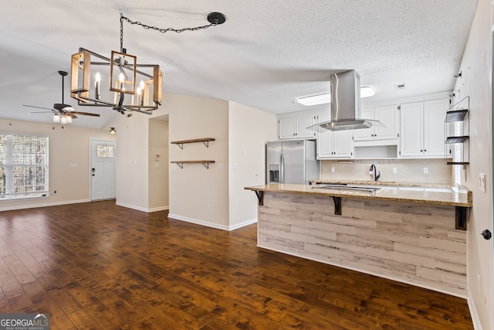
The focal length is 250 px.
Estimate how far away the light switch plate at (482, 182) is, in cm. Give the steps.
Edge pixels: (482, 173), (482, 192)
Actual size ≈ 12.6 cm
Size in the image = 192 − 173 = 19 px
Depth = focal length × actual size ÷ size in the image = 250 × 12.6 ÷ 19 = 165.8 cm
